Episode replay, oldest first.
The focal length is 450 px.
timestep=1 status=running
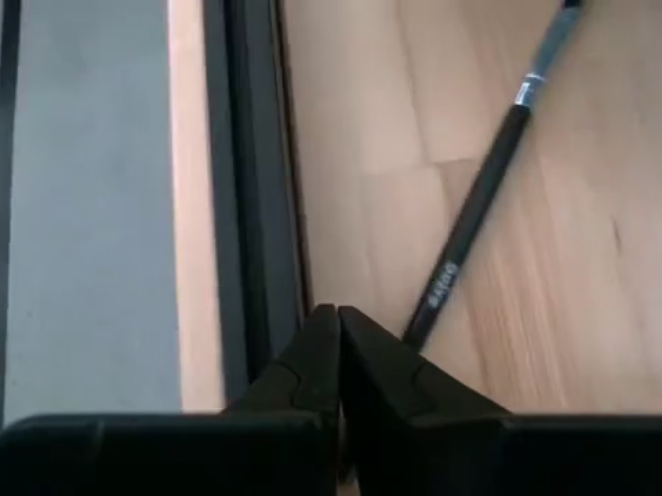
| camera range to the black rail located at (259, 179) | 0.114 m |
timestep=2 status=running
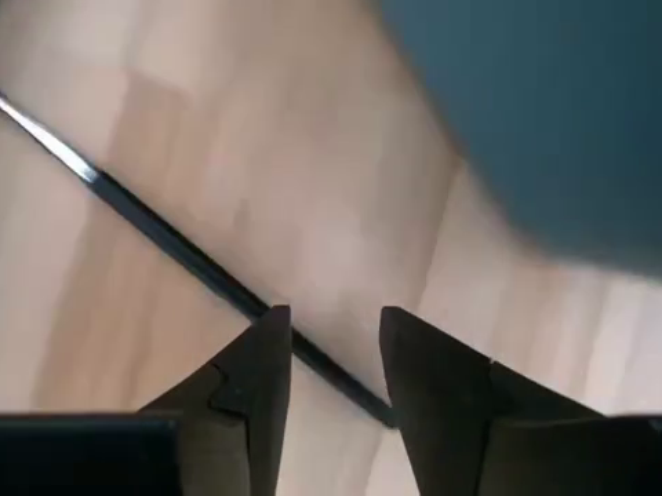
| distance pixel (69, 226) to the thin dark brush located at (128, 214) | 0.015 m |
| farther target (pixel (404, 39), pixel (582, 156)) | pixel (404, 39) |
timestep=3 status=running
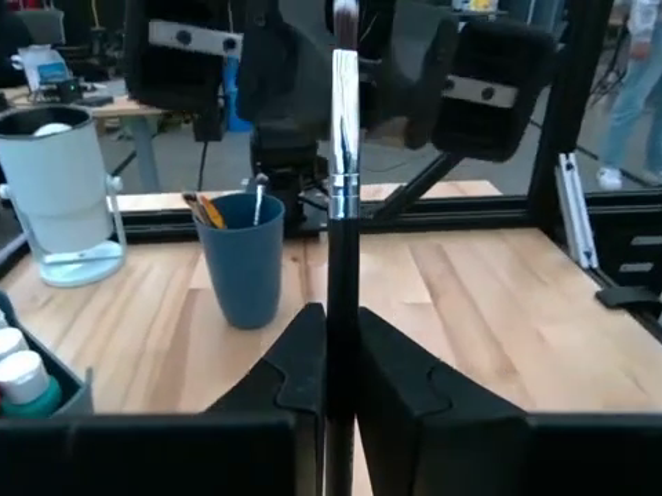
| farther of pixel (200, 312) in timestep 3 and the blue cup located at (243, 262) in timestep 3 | pixel (200, 312) in timestep 3 |
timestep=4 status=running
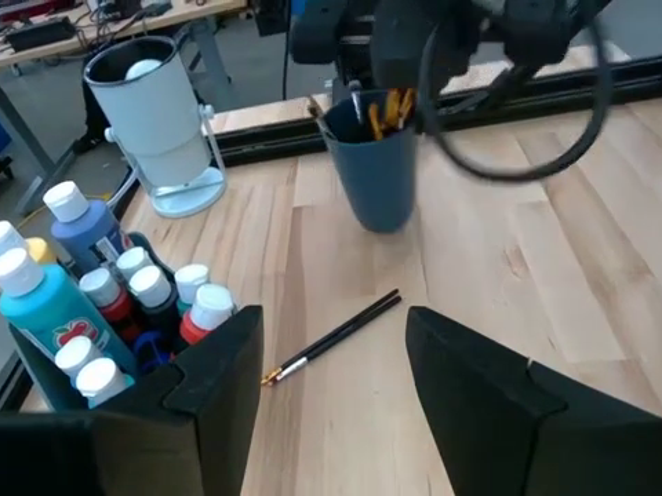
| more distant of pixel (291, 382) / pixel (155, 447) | pixel (291, 382) |
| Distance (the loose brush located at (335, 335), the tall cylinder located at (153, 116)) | 0.313 m |
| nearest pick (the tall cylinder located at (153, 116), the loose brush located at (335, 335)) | the loose brush |
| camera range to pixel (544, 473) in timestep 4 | 0.059 m |
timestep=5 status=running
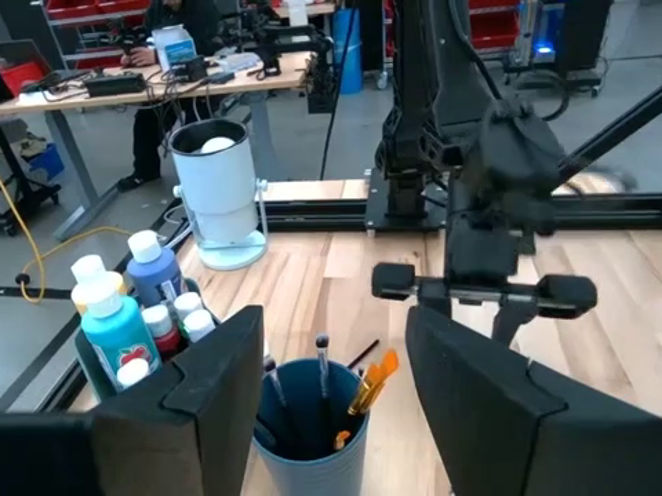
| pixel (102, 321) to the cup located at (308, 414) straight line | 0.193 m |
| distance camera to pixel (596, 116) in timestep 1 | 0.116 m |
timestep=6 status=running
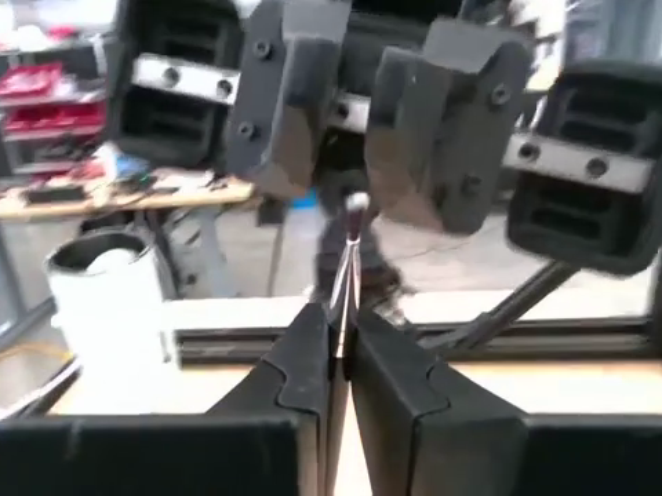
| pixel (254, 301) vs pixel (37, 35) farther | pixel (37, 35) |
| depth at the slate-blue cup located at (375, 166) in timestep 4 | 0.395 m |
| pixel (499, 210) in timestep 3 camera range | 0.674 m |
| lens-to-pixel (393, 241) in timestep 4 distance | 0.477 m |
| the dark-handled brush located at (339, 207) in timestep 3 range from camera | 0.094 m |
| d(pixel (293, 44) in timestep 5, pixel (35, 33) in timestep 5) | 4.009 m |
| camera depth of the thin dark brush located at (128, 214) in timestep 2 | 0.109 m |
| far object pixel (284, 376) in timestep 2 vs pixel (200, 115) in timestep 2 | pixel (200, 115) in timestep 2 |
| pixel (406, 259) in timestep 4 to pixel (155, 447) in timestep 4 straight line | 0.421 m |
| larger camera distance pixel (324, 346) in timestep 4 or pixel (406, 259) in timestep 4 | pixel (406, 259) in timestep 4 |
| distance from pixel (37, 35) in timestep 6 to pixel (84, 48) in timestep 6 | 0.500 m |
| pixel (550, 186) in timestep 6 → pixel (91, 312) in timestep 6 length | 0.427 m |
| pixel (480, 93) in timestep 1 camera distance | 0.122 m |
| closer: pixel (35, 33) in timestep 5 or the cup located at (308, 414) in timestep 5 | the cup located at (308, 414) in timestep 5 |
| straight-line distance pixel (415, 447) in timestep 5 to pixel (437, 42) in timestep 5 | 0.376 m |
